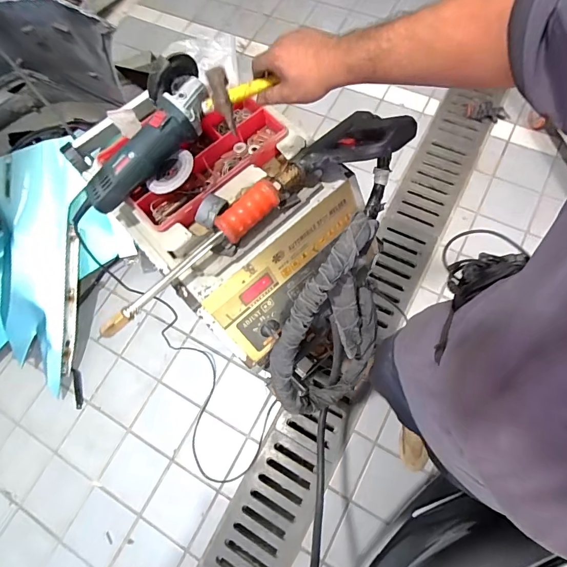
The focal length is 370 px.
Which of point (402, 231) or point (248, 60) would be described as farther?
point (248, 60)

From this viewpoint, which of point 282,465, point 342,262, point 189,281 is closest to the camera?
point 189,281

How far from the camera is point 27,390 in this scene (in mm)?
1502

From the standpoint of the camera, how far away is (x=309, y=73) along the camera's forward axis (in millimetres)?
449

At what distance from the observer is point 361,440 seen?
132.8cm

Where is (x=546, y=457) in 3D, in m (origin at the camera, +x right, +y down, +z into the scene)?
(0.207, 0.137, 0.288)

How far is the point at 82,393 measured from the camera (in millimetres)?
1457

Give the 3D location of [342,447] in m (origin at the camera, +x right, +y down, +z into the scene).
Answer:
(0.215, 0.595, 1.333)

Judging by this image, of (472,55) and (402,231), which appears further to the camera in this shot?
(402,231)

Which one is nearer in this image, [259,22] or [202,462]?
[202,462]

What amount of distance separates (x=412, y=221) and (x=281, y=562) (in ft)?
4.536

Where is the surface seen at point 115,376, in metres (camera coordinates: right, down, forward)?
(-0.665, 0.369, 1.452)

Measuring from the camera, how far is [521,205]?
154.8 cm

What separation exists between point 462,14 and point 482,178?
144.8 centimetres

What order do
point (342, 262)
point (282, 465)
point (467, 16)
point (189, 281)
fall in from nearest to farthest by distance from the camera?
point (467, 16) → point (189, 281) → point (342, 262) → point (282, 465)

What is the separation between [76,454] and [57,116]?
61.99 inches

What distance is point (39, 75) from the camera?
1.687 metres

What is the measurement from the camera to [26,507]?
132.3 cm

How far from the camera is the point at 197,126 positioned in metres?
0.622

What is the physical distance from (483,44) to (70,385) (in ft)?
5.432

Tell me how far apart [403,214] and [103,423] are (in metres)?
1.499

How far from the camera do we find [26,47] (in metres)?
1.582

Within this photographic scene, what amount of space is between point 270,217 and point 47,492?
1410mm
